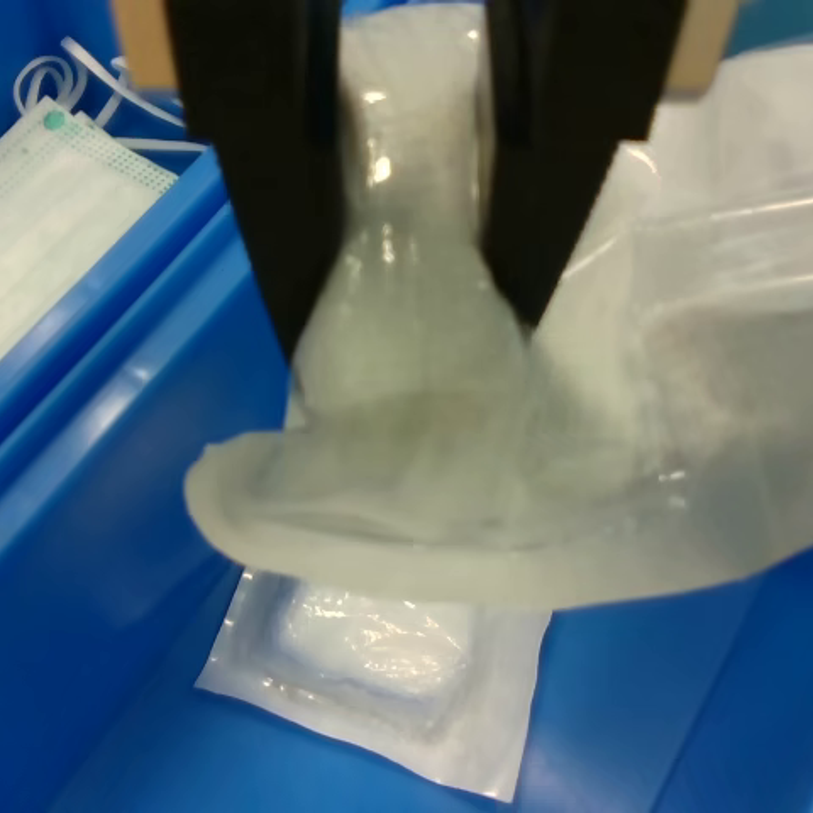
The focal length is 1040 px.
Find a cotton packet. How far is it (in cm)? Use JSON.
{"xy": [420, 685], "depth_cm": 25.3}
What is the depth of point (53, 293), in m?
0.315
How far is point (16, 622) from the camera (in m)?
0.187
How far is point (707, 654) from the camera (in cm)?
28.0
